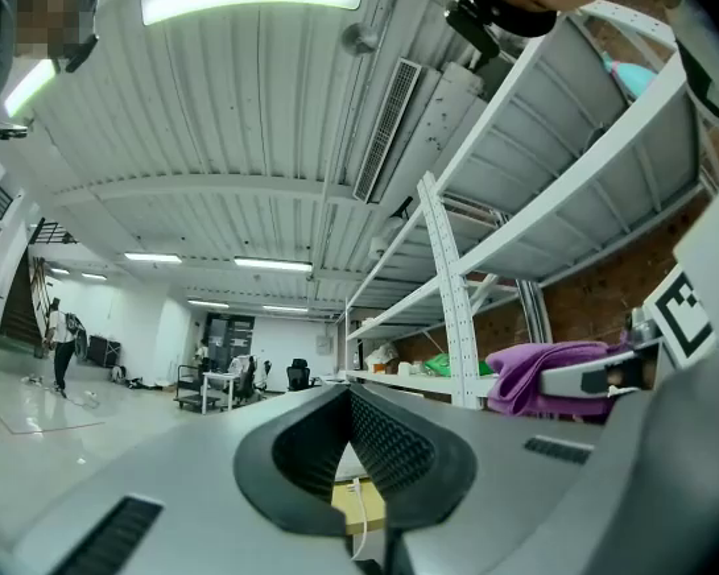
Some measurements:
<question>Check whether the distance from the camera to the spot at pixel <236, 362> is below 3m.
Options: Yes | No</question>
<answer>No</answer>
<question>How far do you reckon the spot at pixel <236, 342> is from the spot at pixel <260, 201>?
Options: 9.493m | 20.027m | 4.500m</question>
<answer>4.500m</answer>
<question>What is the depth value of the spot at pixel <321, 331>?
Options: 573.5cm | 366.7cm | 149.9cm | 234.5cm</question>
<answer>573.5cm</answer>
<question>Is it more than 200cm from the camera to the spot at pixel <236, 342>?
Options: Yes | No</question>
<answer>Yes</answer>
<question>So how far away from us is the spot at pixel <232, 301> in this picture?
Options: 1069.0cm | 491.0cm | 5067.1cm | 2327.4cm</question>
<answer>491.0cm</answer>
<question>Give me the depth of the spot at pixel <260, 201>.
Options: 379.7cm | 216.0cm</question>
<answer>216.0cm</answer>
